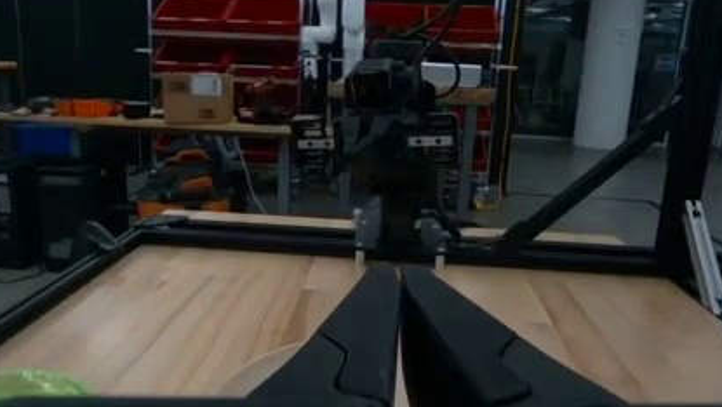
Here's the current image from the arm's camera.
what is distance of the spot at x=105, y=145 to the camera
292cm.
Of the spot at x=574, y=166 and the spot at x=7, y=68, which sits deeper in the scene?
The spot at x=574, y=166.
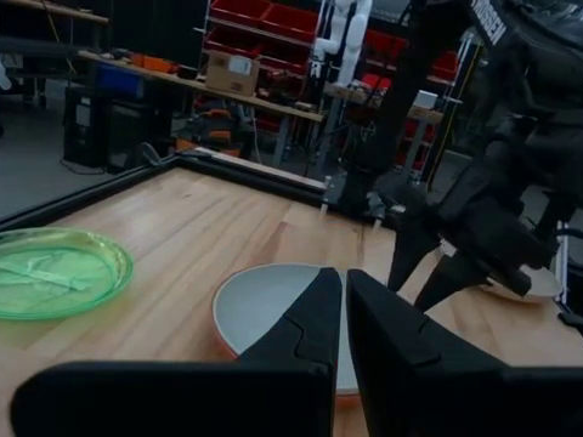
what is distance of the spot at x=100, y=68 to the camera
297cm.
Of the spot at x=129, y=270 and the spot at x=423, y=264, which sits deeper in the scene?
The spot at x=423, y=264.
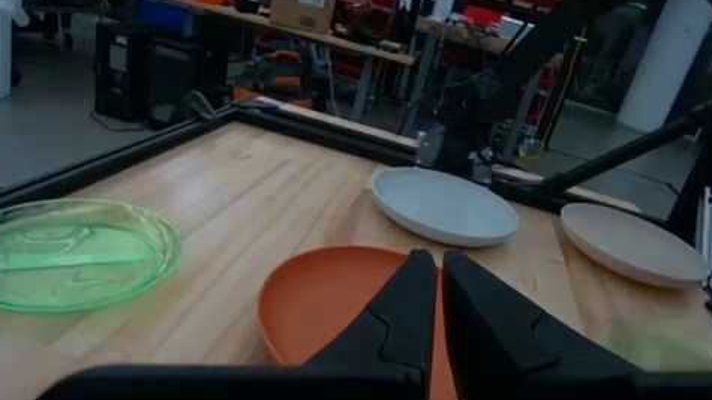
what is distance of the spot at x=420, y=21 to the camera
245cm.
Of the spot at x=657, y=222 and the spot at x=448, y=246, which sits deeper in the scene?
The spot at x=657, y=222.
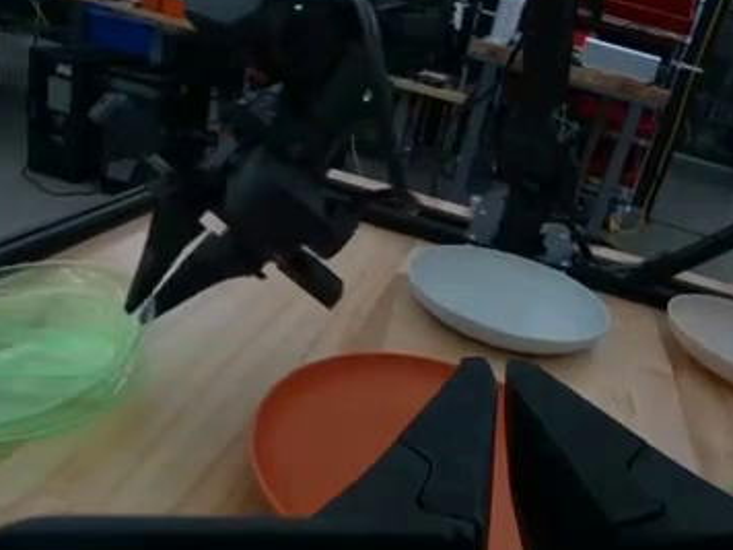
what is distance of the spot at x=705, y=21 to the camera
332cm.
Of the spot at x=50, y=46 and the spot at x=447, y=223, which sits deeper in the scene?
The spot at x=50, y=46.
